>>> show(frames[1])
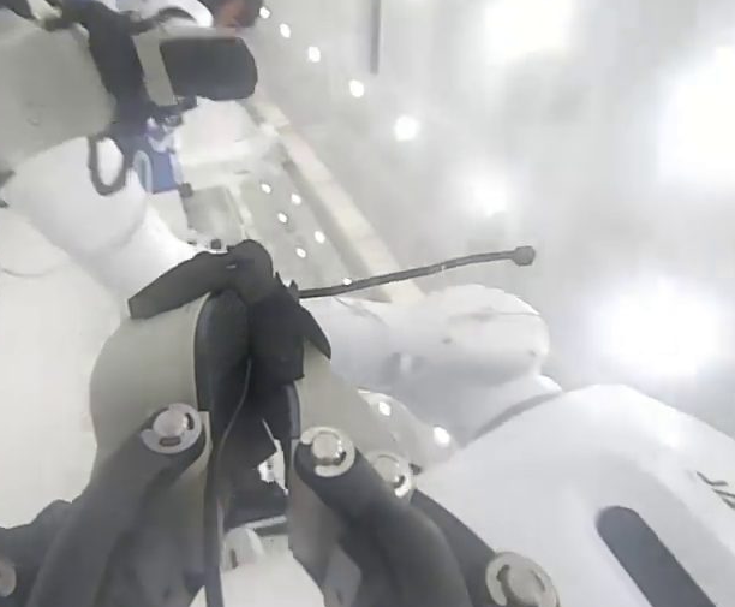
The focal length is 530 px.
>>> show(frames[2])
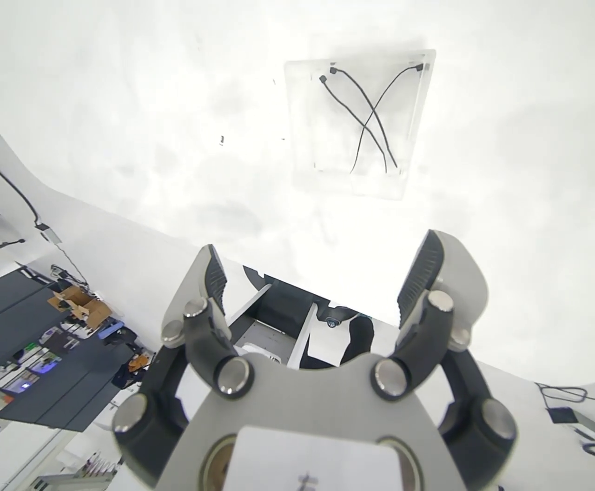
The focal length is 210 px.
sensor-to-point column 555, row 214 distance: 0.17 meters
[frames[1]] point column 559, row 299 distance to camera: 5.07 meters
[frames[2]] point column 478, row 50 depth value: 0.13 meters
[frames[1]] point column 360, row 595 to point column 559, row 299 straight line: 5.22 meters
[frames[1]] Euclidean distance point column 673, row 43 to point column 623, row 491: 4.36 meters
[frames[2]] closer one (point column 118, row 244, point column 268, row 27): point column 268, row 27
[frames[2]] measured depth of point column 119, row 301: 3.02 meters
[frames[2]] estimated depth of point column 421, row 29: 0.13 meters
